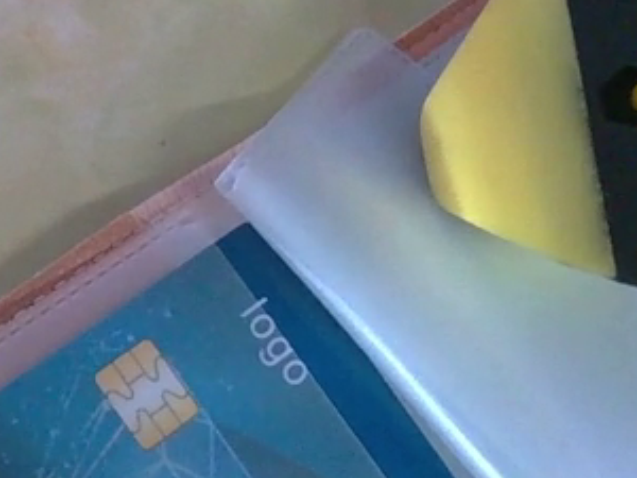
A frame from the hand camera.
I'd like the distance from the camera to pixel [179, 43]. Roughly is fine.

123 mm.

Is pixel [608, 260] or pixel [565, 353] the nearer one?

Pixel [608, 260].

How far from the camera would you say pixel [66, 209] is? Roughly is fine.

110 mm.

Could you estimate how far pixel [22, 330] is from the camera? Roughly is fine.

102 mm.

Find the distance between pixel [621, 226] and the camera. Roughly is fine.

91 mm.

How far is pixel [472, 86] from me, looking through this camera? Roughly is fine.

105 mm.

Estimate the true distance between pixel [179, 43] and pixel [22, 330]. Roughly is fine.

49 mm.

